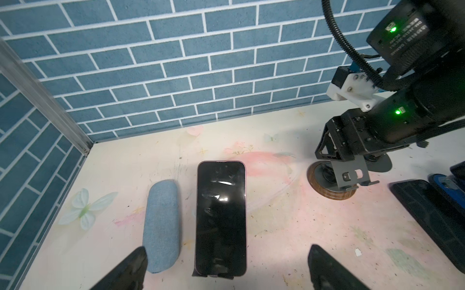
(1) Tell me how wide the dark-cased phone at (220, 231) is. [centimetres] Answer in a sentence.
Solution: The width of the dark-cased phone at (220, 231) is 6.9 cm.
